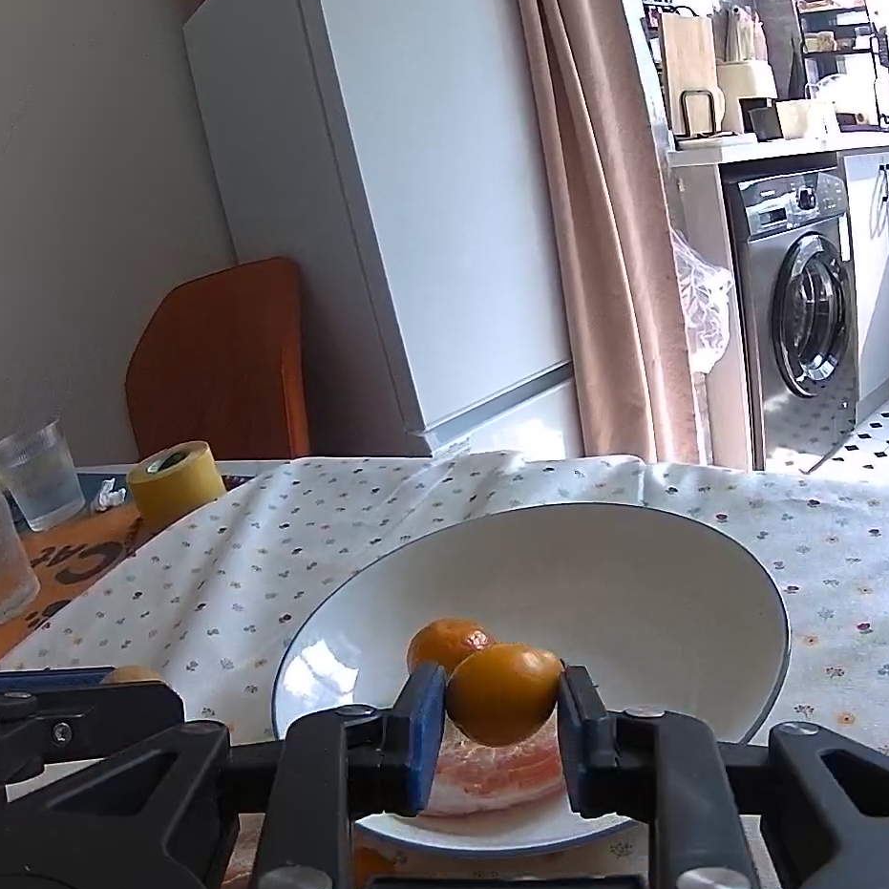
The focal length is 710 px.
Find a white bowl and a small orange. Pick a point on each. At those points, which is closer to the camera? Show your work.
White bowl: at (673, 617), depth ~ 30.6 cm
Small orange: at (503, 689), depth ~ 12.6 cm
Comparison: 12.6 < 30.6
Closer: small orange
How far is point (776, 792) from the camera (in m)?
0.081
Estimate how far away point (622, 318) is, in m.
1.194
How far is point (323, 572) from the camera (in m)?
0.433
